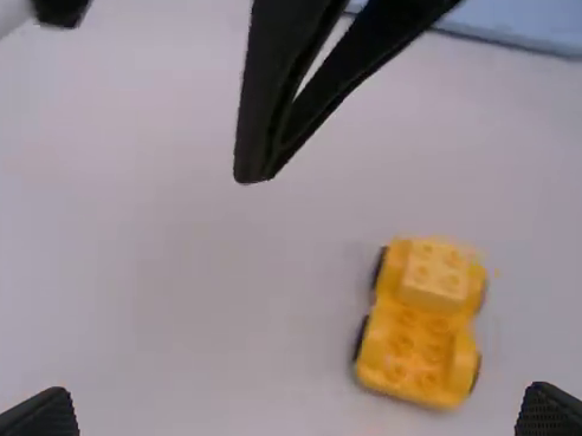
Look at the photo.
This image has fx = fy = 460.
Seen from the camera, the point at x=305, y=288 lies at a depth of 27.8 cm.
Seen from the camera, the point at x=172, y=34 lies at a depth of 45.9 cm.
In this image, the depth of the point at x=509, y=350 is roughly 25.5 cm.
